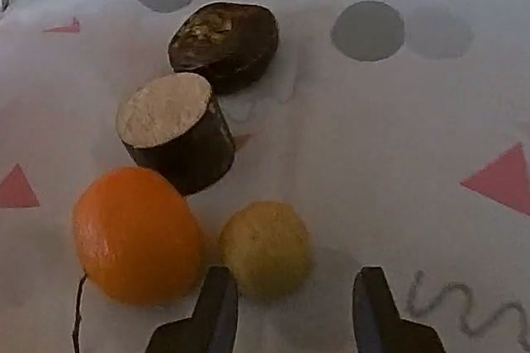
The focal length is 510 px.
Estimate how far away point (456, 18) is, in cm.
19.8
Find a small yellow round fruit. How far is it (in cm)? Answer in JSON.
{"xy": [265, 238], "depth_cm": 13.2}
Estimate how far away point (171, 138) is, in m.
0.15
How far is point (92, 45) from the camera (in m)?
0.23
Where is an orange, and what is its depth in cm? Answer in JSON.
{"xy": [137, 231], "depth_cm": 12.7}
